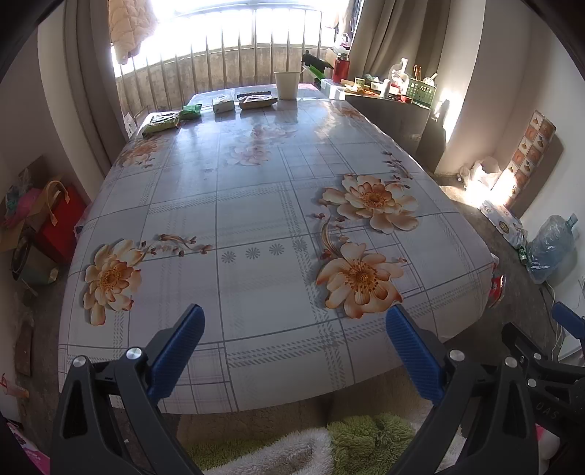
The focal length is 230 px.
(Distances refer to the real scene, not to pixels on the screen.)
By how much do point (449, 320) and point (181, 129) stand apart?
60.2 cm

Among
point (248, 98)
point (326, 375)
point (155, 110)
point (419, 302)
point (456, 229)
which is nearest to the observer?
point (326, 375)

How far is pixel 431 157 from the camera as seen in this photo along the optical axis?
1.190m

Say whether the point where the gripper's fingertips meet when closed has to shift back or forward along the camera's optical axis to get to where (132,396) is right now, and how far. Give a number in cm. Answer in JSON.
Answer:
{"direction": "back", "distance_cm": 8.8}

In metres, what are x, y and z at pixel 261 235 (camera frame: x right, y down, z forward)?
(-0.033, -0.012, 0.243)

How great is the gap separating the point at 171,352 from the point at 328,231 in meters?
0.207

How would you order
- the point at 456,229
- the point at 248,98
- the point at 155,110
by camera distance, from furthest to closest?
the point at 155,110 > the point at 248,98 > the point at 456,229

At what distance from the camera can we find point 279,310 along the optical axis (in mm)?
193

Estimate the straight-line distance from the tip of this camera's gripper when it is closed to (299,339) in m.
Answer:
0.065

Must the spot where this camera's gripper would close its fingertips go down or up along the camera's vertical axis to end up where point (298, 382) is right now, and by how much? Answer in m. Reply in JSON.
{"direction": "down", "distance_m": 0.074}

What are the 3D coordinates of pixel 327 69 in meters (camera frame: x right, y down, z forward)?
(0.262, -1.334, 1.294)

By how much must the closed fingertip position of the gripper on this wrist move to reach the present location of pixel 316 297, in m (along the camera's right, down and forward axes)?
(0.023, 0.012, 0.071)

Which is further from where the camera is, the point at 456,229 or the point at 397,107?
the point at 397,107

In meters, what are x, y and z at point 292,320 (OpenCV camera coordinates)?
(0.000, 0.064, 0.188)

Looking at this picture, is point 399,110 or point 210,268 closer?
point 210,268

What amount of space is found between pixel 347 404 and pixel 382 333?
78mm

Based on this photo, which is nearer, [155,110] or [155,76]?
[155,76]

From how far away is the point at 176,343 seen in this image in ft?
0.251

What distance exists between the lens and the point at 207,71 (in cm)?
157.1

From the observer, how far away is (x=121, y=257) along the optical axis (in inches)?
8.46

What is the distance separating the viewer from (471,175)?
44.68 inches

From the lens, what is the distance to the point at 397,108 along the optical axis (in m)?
0.916

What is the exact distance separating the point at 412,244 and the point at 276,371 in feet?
0.668

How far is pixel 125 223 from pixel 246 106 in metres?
0.414

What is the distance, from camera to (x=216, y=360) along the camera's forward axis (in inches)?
6.40

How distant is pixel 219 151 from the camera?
35.2 cm

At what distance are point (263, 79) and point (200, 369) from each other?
2.418 meters
